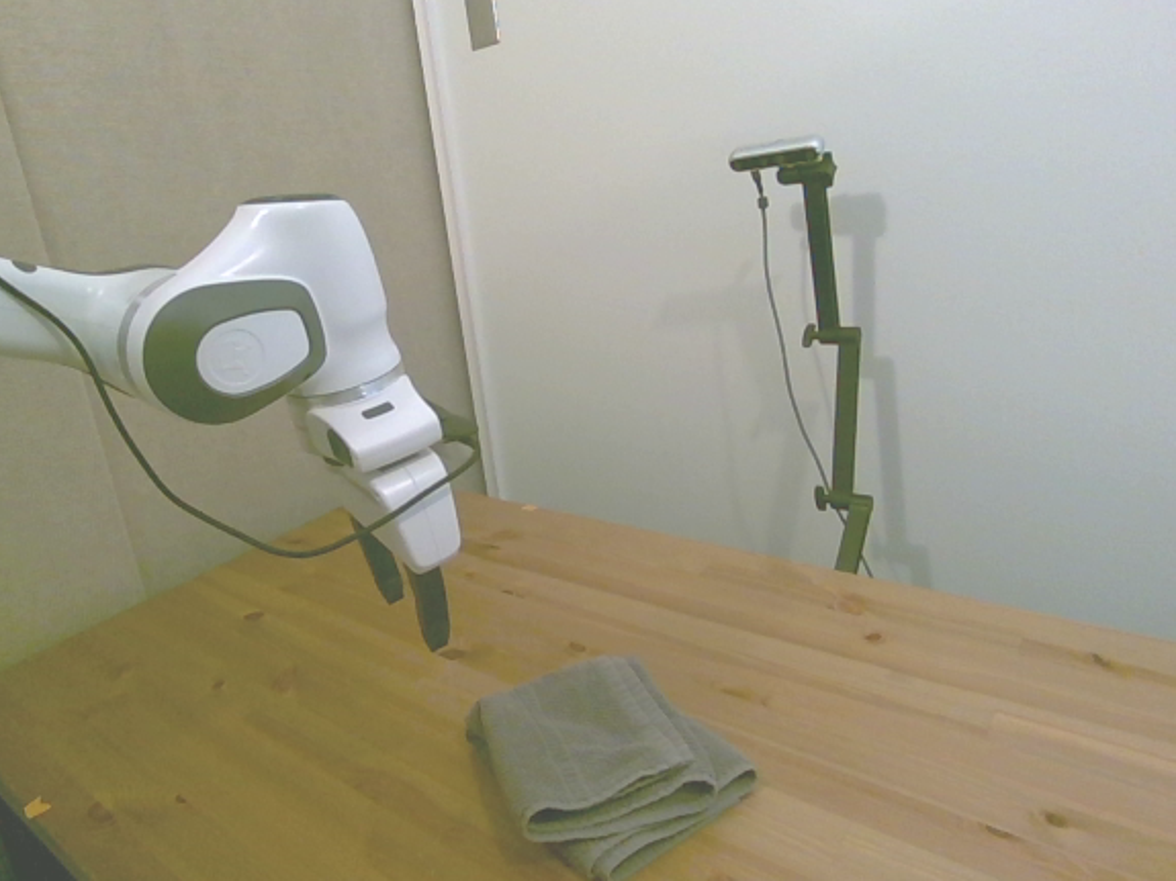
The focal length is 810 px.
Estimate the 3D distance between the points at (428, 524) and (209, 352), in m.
0.179
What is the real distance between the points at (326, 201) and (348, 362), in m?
0.108
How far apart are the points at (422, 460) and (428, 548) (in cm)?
6.0
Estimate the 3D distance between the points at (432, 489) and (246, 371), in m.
0.143
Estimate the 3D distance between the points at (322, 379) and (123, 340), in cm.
12.4
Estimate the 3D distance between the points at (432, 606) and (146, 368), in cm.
27.1
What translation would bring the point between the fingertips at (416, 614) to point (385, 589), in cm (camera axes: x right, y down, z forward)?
-3.0, -1.4, 2.6
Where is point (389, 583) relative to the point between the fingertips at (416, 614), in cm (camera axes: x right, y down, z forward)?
-2.7, -1.9, 2.7
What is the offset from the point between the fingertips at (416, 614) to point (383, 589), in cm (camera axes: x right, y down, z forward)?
-3.2, -1.4, 2.5
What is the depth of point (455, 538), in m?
0.556
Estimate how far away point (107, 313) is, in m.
0.532
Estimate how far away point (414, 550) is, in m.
0.542
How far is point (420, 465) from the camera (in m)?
0.542
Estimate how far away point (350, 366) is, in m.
0.554
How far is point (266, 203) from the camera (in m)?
0.518
